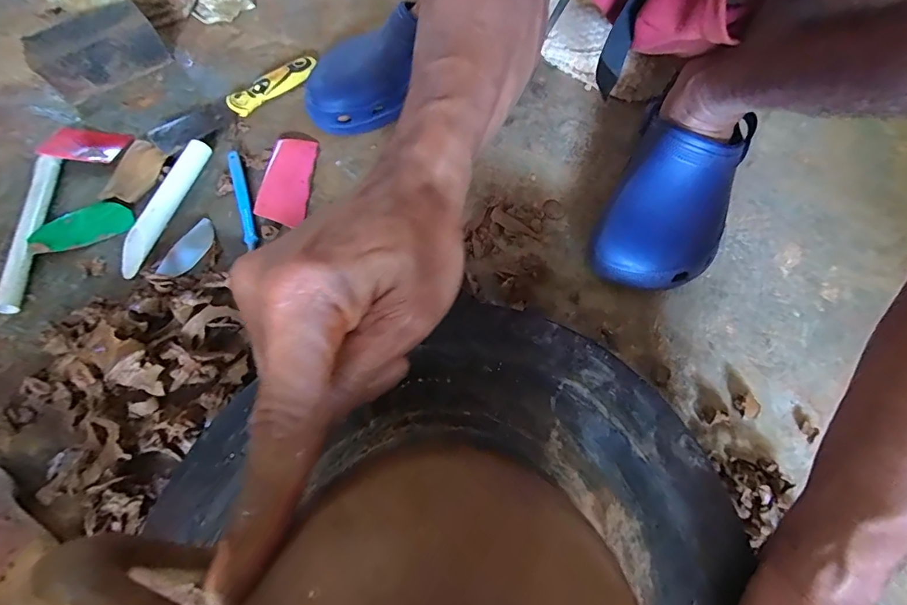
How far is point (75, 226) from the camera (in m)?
0.417
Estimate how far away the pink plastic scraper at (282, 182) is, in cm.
45.5
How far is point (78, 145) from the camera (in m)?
0.456
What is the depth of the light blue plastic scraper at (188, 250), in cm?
41.0
